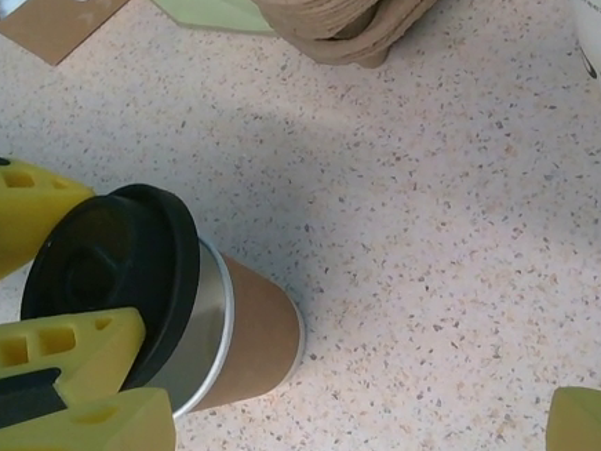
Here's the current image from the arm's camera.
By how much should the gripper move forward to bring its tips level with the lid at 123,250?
Moving straight along its axis, the tool tip reaches the level of the lid at 123,250 after 106 mm.
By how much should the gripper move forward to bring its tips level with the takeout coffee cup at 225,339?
Moving straight along its axis, the tool tip reaches the level of the takeout coffee cup at 225,339 after 102 mm.
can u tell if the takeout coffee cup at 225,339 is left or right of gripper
To line up with the takeout coffee cup at 225,339, the gripper must shift left.
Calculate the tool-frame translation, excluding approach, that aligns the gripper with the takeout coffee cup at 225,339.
To line the gripper up with the takeout coffee cup at 225,339 in its own frame, it should move 52 mm left and 68 mm down.
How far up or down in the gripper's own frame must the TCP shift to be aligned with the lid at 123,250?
The up/down offset of the lid at 123,250 from the tool axis, in the gripper's own frame, is 29 mm down.
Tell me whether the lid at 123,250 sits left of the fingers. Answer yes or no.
Yes.
